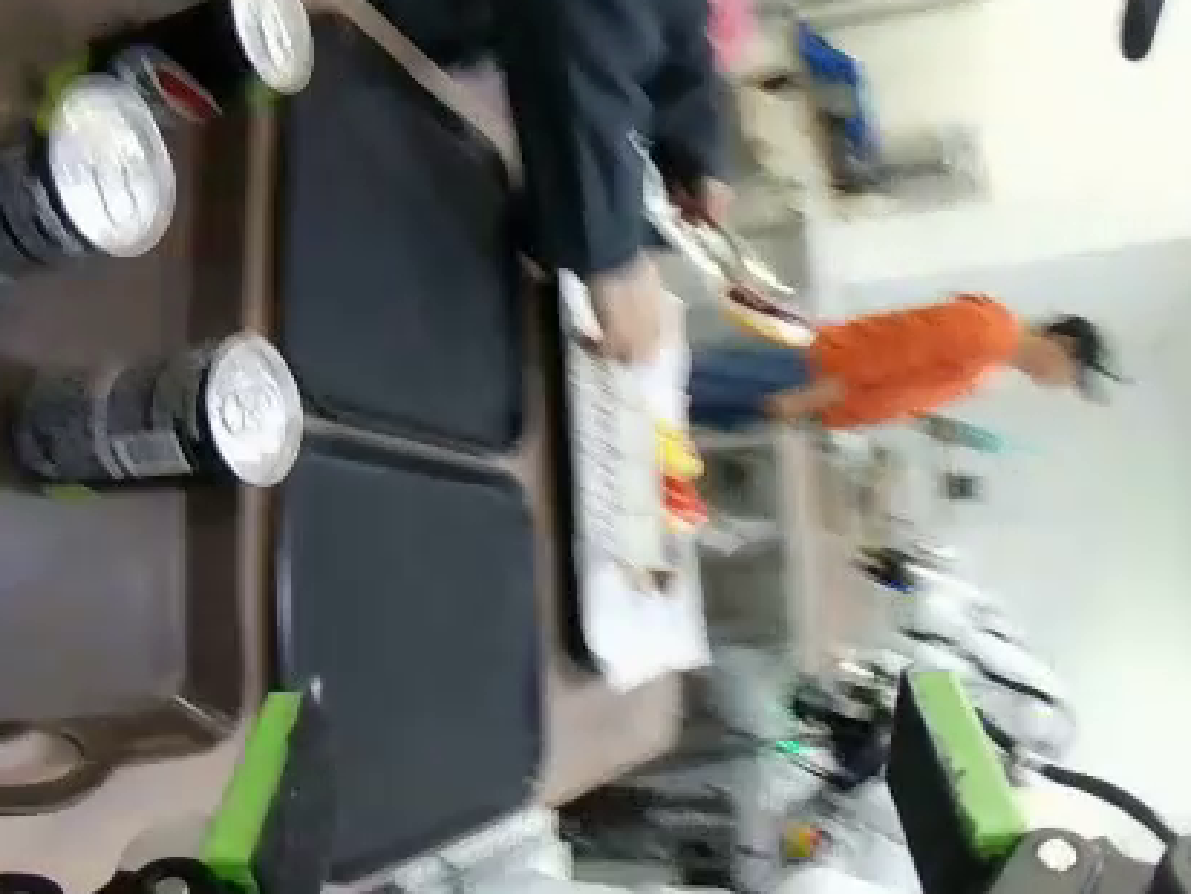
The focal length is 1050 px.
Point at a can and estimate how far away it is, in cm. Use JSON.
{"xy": [211, 408], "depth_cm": 34.2}
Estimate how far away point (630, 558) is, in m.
0.950
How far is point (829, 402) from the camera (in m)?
2.767
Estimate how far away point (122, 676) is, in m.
0.425
